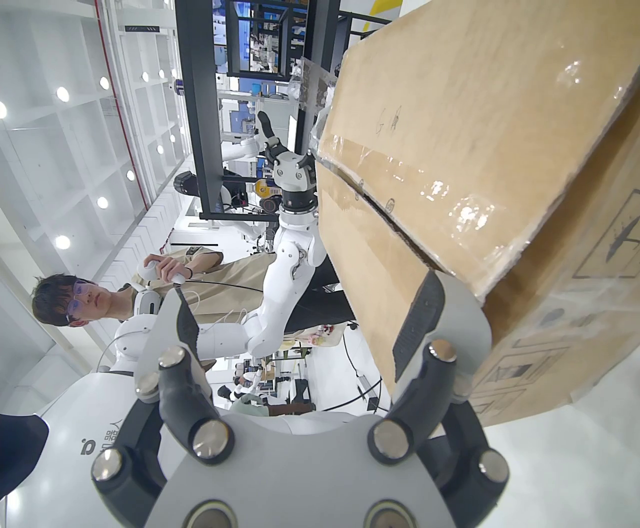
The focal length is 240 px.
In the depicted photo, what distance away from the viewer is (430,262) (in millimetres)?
120

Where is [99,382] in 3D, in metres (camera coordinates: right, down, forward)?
(-0.362, 0.203, 0.378)

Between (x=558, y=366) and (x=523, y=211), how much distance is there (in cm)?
11.9

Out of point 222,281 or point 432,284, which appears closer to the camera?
point 432,284

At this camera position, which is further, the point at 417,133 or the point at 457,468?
the point at 417,133

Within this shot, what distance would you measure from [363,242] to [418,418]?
158 millimetres

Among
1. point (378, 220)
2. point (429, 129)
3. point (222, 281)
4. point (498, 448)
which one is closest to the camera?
point (429, 129)

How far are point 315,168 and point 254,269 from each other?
515 millimetres

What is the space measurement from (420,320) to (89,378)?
1.823ft

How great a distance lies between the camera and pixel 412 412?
61mm

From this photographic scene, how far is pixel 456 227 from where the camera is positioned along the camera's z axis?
0.10 metres

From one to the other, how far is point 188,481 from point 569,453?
12.14 inches

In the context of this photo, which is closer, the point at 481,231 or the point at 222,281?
the point at 481,231

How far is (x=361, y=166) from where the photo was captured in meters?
0.20

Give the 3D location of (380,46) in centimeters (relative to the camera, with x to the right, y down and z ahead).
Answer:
(4.9, -16.6, 18.0)

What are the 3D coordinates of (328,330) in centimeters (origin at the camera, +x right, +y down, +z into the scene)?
(6.6, 44.1, 147.8)

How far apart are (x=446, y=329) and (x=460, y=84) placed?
10.9 cm

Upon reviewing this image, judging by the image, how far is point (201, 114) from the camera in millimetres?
620

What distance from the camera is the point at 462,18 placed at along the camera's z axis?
10.2cm

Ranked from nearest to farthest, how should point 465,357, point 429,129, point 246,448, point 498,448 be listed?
point 246,448 → point 465,357 → point 429,129 → point 498,448

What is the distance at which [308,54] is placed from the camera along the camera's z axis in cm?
77.4

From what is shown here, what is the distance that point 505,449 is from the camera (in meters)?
0.24

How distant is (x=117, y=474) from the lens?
0.05 metres
